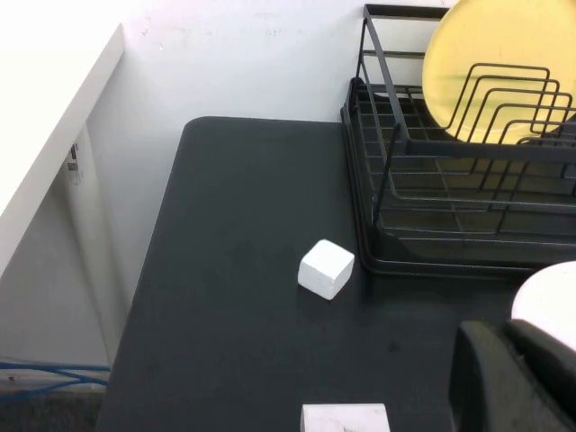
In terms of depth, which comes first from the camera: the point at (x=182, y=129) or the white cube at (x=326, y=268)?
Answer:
The white cube at (x=326, y=268).
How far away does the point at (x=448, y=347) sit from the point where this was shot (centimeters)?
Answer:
43.2 cm.
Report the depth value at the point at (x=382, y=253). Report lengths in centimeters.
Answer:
48.7 cm.
